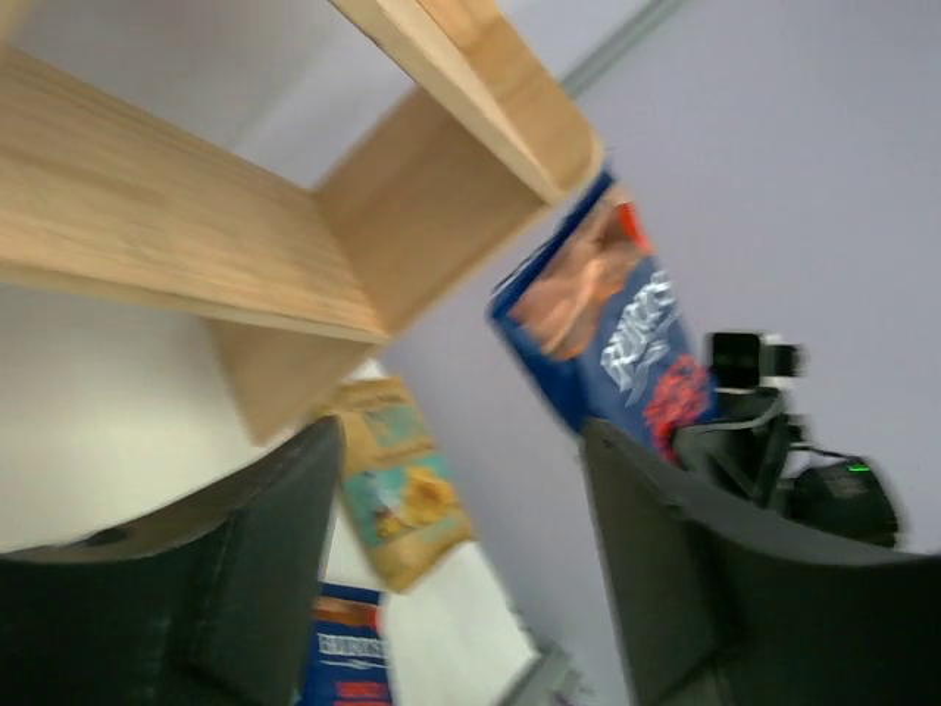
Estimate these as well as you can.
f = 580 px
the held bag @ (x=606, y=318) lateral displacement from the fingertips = 5.7 centimetres to the right
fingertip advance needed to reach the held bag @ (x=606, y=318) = 8.7 centimetres
